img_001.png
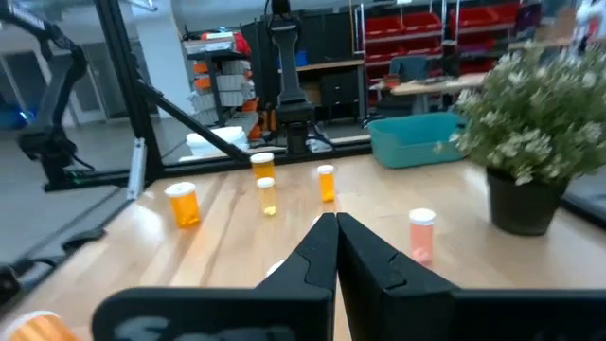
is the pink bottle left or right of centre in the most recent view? right
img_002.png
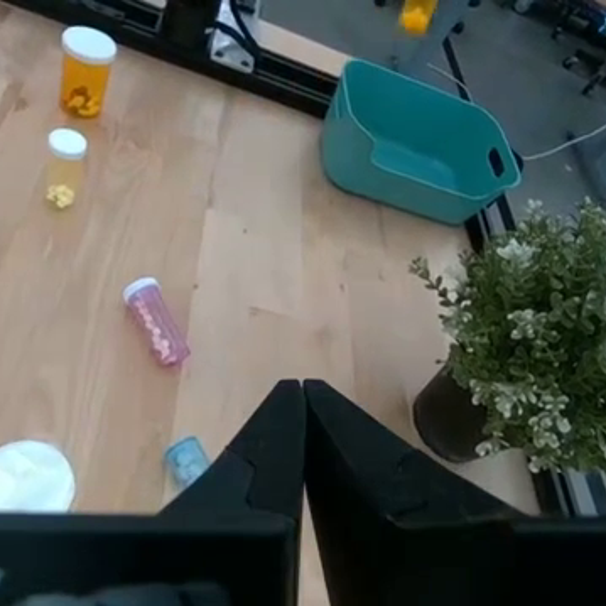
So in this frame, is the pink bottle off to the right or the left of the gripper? left
